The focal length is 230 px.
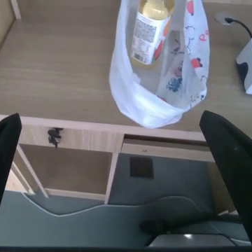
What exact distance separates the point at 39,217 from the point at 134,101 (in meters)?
0.855

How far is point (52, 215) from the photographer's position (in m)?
1.021

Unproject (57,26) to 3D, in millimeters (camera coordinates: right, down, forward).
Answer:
(-191, -277, 630)

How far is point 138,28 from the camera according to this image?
1.635 ft

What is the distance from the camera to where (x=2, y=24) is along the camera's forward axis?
0.562m

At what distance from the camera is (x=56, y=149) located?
1051mm

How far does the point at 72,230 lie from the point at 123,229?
22.7cm

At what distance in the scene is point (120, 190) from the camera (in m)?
1.134

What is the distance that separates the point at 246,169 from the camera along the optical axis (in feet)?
0.332

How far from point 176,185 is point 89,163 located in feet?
1.463

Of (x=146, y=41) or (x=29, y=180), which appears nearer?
(x=146, y=41)

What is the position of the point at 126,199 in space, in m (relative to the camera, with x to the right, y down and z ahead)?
(-0.001, 0.347, 1.115)

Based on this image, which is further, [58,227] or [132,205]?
[132,205]

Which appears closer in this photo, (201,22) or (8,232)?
(201,22)

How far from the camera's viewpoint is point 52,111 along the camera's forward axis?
462mm

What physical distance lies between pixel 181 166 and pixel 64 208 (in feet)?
2.037

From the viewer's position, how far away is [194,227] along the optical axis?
111.7 cm

